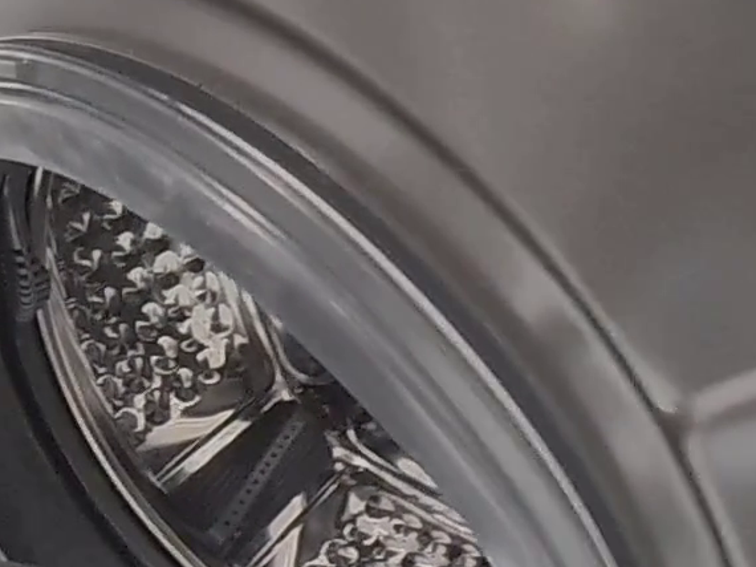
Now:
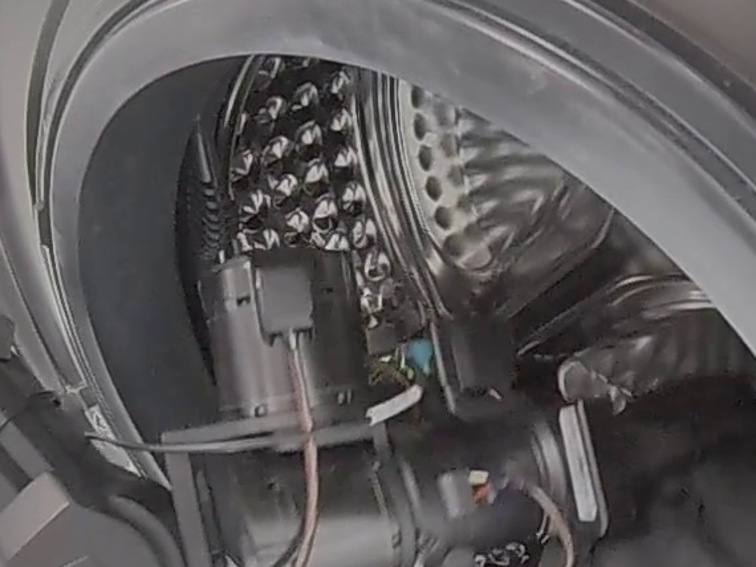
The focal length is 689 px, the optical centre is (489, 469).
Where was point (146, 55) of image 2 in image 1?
out of view
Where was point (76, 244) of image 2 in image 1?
out of view
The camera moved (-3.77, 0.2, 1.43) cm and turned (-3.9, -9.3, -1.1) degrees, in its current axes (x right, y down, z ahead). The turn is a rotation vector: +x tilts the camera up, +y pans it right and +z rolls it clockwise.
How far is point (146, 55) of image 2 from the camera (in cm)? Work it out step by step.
In image 1: out of view, so can't triangulate
Depth ≈ 12.2 cm
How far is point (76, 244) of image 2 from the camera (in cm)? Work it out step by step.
In image 1: out of view, so can't triangulate
Depth ≈ 19.8 cm
